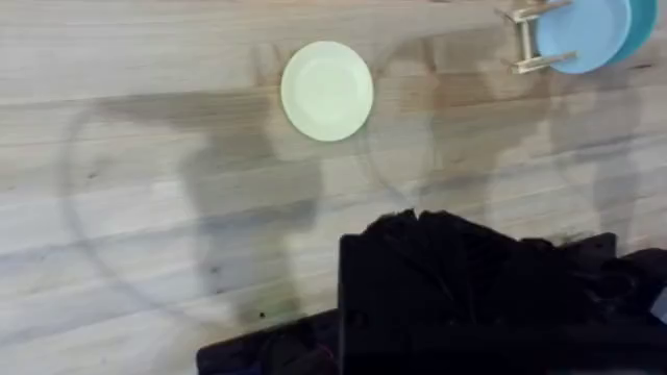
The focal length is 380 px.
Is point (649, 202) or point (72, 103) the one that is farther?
point (649, 202)

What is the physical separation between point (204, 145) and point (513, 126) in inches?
17.11

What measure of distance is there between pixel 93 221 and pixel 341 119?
29.2cm

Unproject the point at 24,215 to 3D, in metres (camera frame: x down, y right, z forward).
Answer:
(0.023, -0.297, 0.368)

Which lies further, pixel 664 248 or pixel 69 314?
pixel 664 248

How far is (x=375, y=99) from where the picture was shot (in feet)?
1.572

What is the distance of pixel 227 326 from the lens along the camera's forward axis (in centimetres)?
45.2

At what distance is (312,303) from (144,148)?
27.0 cm

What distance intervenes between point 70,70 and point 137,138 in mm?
85

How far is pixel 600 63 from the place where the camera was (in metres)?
0.478

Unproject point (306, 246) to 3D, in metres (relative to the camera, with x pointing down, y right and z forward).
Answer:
(0.069, -0.029, 0.474)

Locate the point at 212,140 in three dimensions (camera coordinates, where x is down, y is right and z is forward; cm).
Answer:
(-5.7, -13.1, 41.9)

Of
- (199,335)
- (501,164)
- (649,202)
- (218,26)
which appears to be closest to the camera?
(218,26)

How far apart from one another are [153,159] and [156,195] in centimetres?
3.8

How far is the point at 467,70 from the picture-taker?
520mm

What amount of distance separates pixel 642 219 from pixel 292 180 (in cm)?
66.7

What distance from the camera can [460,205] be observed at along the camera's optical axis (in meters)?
0.546

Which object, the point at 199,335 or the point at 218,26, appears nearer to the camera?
the point at 218,26

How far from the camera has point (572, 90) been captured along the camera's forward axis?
0.589m

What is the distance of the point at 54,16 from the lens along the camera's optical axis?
0.358 m

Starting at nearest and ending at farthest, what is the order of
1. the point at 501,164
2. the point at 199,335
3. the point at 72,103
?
the point at 72,103 → the point at 199,335 → the point at 501,164

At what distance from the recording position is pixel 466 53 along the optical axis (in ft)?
1.692

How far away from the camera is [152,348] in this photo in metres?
0.424
